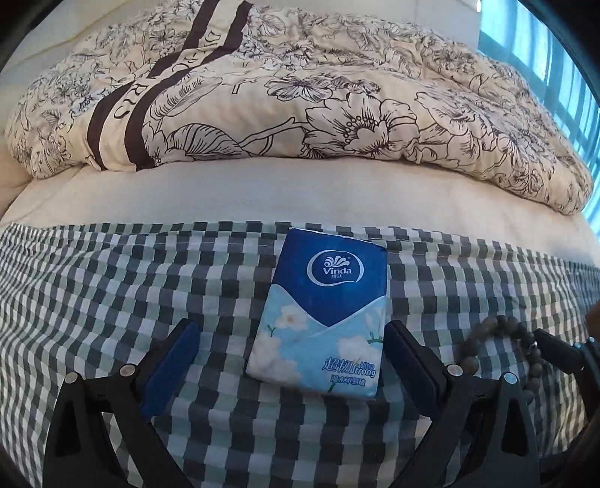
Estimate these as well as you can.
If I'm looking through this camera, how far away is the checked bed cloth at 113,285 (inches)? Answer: Around 4.6 in.
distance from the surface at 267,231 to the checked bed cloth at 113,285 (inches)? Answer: Around 4.3 in.
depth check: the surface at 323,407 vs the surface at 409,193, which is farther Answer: The surface at 409,193.
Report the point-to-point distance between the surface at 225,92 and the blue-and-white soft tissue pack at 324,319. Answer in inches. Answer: Around 9.0 in.
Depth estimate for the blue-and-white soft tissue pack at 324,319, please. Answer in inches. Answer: Around 3.4 in.
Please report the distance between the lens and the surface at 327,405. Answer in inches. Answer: Around 3.2 in.
